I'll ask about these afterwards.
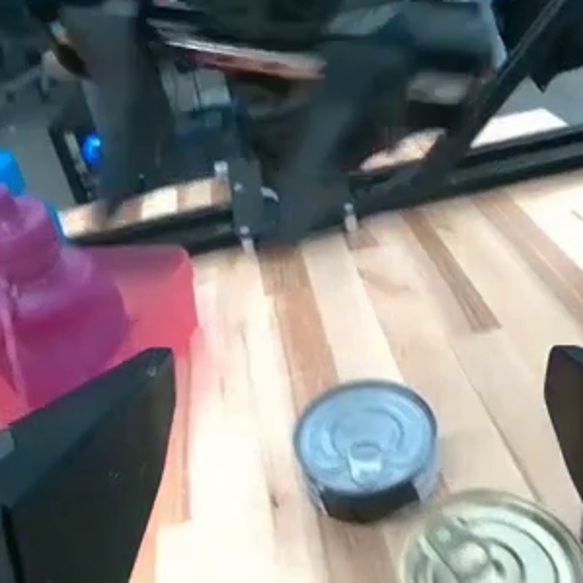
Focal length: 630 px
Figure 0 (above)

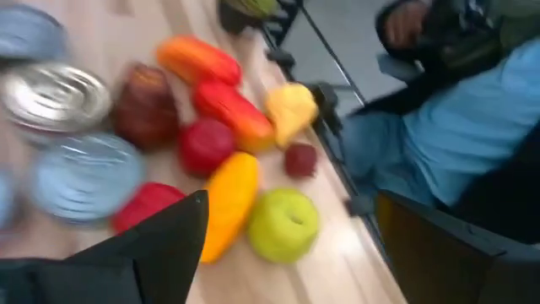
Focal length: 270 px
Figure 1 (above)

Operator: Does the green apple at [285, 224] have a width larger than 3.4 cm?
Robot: Yes
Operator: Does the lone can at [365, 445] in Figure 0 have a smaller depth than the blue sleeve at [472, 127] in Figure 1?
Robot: Yes
